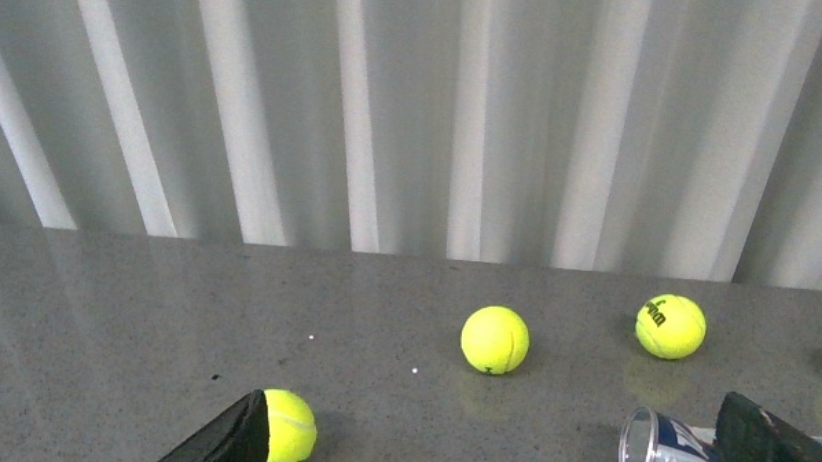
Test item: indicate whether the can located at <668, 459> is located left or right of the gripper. Right, I think.
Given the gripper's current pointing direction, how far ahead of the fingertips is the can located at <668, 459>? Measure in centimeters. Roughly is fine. That'd be 20 centimeters.
